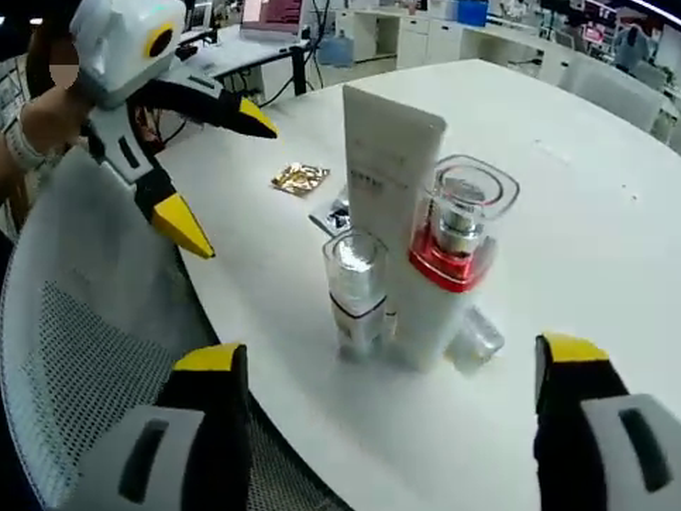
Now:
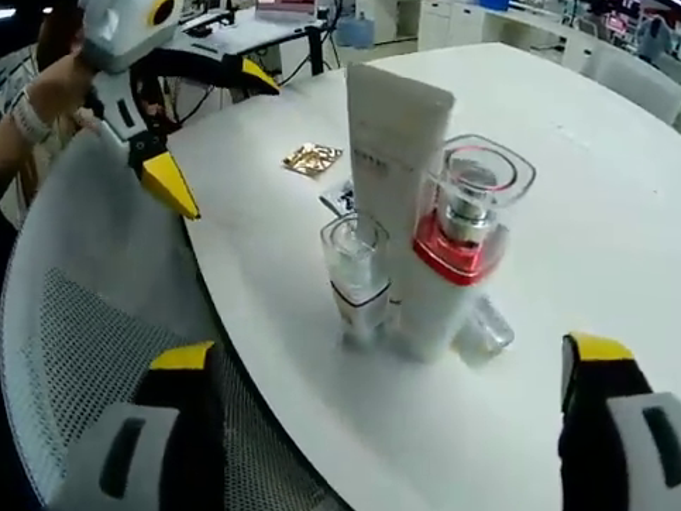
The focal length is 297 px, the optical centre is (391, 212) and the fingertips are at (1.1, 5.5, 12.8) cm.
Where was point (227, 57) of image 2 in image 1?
[224, 91]
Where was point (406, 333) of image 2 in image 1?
[401, 344]
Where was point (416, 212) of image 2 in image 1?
[412, 226]
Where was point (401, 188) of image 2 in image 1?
[396, 205]
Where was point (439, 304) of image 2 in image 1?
[433, 312]
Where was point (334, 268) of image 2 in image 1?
[335, 280]
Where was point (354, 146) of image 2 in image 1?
[350, 166]
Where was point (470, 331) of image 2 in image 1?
[462, 339]
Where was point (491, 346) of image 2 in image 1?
[482, 352]
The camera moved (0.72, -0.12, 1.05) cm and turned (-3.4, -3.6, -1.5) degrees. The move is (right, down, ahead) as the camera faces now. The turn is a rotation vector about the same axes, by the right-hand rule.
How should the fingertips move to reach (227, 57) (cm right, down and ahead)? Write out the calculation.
In image 1: (224, 91)
Lens distortion: too large to triangulate
Depth ≈ 21.2 cm
Right of the camera ≈ -14.8 cm
Down from the camera ≈ -14.0 cm
From the fingertips = (right, down, depth) - fingertips = (-14.8, -14.0, 21.2) - (1.1, 5.5, 12.8) = (-15.9, -19.5, 8.4) cm
Between the fingers? no
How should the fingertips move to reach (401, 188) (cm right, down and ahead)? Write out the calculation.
In image 1: (396, 205)
Lens distortion: small
Without the rotation = (396, 205) rotated by (3.4, 3.6, 1.5) degrees = (415, 188)
Disparity in x = 415 - 401 = 14 px
Pixels from centre = 415 - 391 = 24 px
Depth = (focal length · move right - pixels from centre · move ahead) / disparity = (297 · 0.72 - 24 · 1.05) / 14 = (213.84 - 25.2) / 14 = 188.64 / 14 = 13.5 cm
Right of the camera = (x - centre x) · depth / focal length = (401 - 391) · 13.5 / 297 = 0.5 cm
Down from the camera = (y - centre y) · depth / focal length = (188 - 212) · 13.5 / 297 = -1.1 cm
From the fingertips = (right, down, depth) - fingertips = (0.5, -1.1, 13.5) - (1.1, 5.5, 12.8) = (-0.6, -6.6, 0.7) cm
Between the fingers? no
